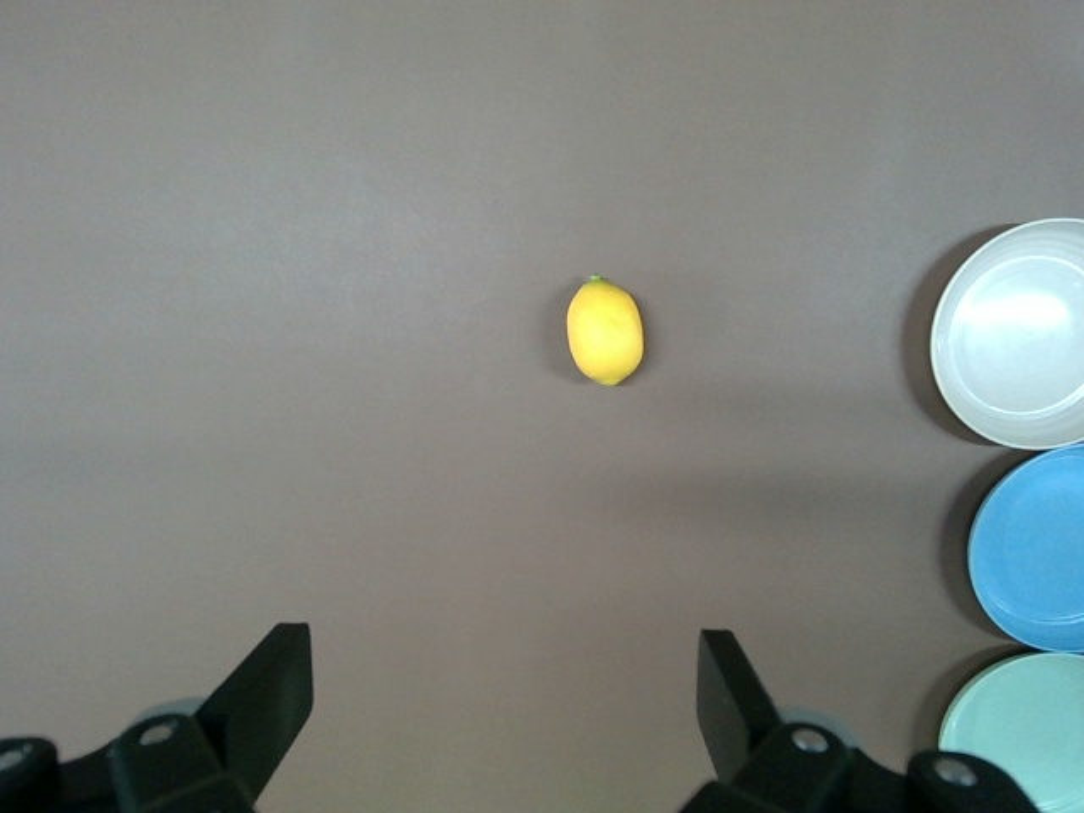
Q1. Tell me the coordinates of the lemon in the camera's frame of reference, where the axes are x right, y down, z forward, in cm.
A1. 4.6, -8.0, 53.0

